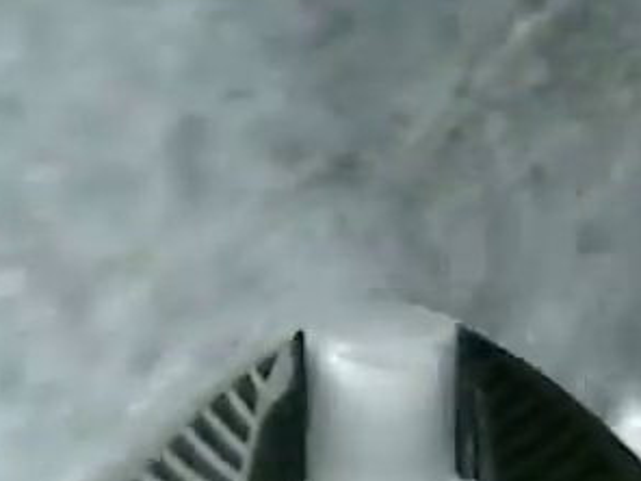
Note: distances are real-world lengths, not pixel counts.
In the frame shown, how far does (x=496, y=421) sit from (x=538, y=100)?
1.78 inches

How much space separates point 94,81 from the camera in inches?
5.54

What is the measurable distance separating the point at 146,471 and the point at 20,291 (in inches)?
2.12

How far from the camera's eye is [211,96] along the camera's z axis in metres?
0.138

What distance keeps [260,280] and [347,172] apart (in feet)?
0.067

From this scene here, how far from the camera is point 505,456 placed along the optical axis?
0.106 m

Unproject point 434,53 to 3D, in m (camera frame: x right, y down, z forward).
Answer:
(0.015, -0.025, 0.132)

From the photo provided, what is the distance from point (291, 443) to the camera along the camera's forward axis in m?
0.120

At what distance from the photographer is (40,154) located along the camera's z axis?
145 millimetres

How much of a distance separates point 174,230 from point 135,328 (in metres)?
0.016

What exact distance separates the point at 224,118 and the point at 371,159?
0.021 metres

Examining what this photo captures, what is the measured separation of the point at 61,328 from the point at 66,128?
3.0 cm

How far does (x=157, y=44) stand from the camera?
138mm

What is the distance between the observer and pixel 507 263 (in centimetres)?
13.7

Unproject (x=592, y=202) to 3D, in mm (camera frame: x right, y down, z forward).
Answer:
(38, -5, 133)

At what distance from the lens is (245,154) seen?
0.458 feet

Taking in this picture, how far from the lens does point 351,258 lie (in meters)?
0.141

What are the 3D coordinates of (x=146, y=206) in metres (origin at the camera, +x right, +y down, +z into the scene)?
(-0.025, -0.005, 0.144)
